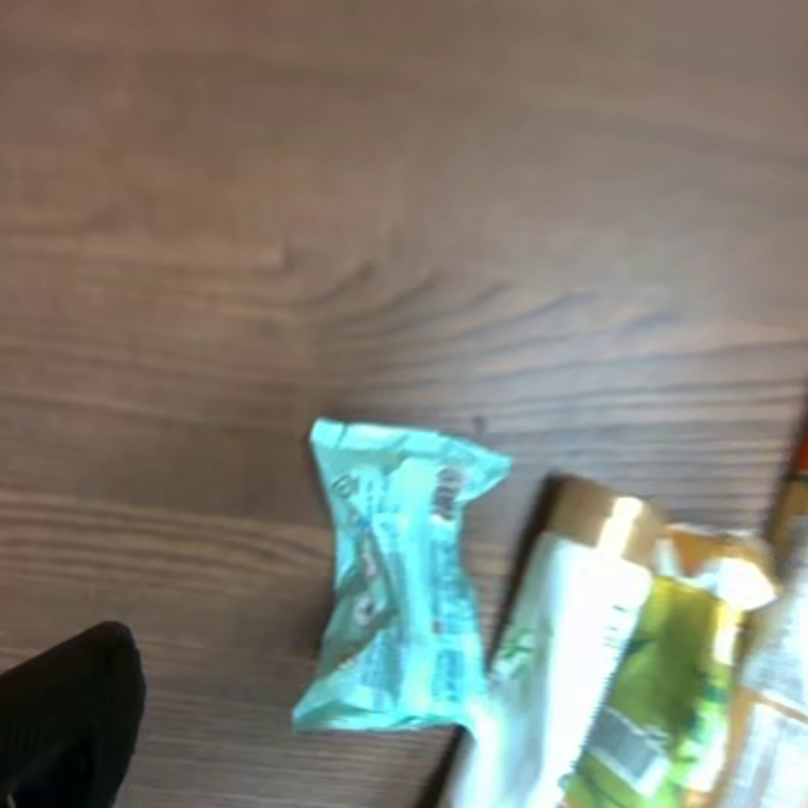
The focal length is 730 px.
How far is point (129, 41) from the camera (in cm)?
32.8
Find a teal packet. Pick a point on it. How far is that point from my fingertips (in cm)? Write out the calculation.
Where the fingertips would meet: at (507, 666), depth ≈ 9.5 cm
Teal packet: at (404, 473), depth ≈ 30.3 cm
Ahead = object depth - fingertip depth = 30.3 - 9.5 = 20.8 cm
Right of the fingertips ≈ -4.5 cm
Down from the fingertips ≈ -0.6 cm
Straight-line distance = √(ahead² + right² + down²) = √(20.8² + (-4.5)² + (-0.6)²) = 21.3 cm
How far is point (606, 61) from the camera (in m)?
0.353
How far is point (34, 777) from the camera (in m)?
0.076
